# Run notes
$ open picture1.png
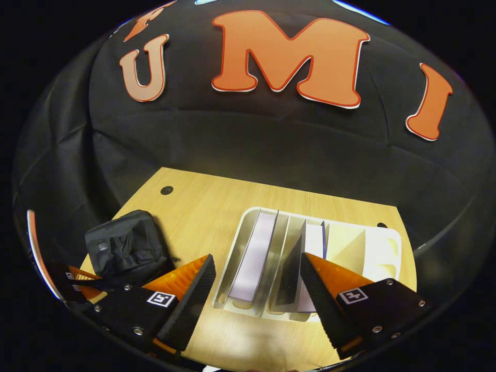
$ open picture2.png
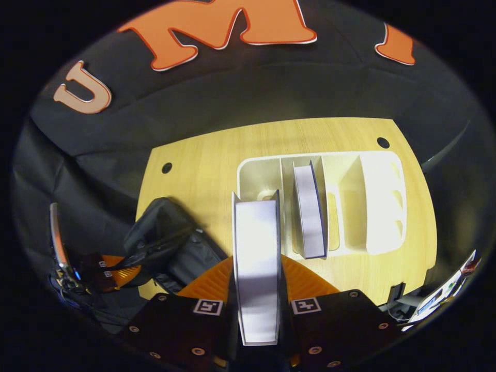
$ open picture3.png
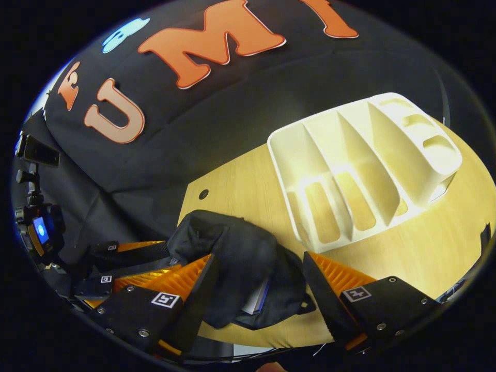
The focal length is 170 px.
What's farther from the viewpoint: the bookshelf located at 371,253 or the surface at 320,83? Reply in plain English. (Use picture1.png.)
Between the bookshelf located at 371,253 and the surface at 320,83, the one lying at greater depth is the surface at 320,83.

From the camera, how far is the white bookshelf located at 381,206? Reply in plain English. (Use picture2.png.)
The camera is separated from the white bookshelf located at 381,206 by 24.5 cm.

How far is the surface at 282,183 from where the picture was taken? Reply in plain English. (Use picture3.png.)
Measured from the camera, the surface at 282,183 is 27.1 cm away.

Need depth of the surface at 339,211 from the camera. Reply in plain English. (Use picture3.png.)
Along the camera's viewing axis, the surface at 339,211 is 32.2 cm out.

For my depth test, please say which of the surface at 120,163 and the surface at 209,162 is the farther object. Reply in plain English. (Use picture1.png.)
Of the surface at 120,163 and the surface at 209,162, the one sitting further away is the surface at 120,163.

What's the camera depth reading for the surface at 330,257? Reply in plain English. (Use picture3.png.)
The surface at 330,257 lies at roughly 27.0 cm from the camera.

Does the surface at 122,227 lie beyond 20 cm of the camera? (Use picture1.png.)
Yes

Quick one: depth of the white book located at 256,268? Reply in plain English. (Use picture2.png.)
The white book located at 256,268 is at a depth of 11.1 cm.

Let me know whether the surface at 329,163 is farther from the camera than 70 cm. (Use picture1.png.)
No

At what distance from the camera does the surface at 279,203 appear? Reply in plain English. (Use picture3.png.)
In camera coordinates, the surface at 279,203 has a depth of 44.1 cm.

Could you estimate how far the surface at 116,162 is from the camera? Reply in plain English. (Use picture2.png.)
The photo places the surface at 116,162 at a depth of 70.3 cm.

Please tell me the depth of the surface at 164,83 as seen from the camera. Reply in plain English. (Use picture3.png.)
Relative to the camera, the surface at 164,83 sits at a depth of 36.9 cm.

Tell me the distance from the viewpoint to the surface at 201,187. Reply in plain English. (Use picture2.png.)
The surface at 201,187 is at a depth of 55.3 cm.

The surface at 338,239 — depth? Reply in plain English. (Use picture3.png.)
From the lens, the surface at 338,239 is about 28.5 cm away.

